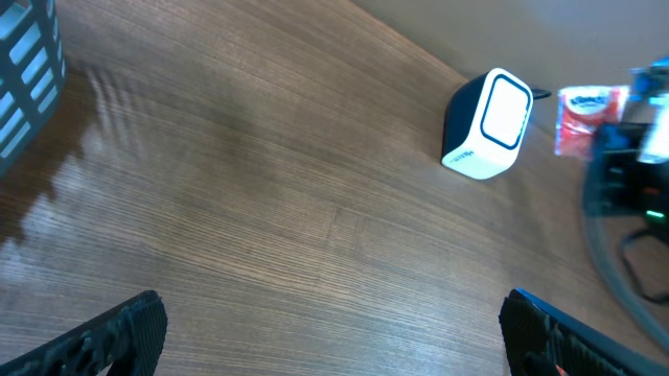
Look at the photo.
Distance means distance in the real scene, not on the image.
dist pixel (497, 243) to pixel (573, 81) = 0.27 m
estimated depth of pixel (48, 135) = 0.27 m
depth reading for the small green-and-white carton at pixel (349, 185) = not in the image
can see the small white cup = no
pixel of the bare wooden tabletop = (262, 188)
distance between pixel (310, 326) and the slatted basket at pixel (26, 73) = 0.29 m
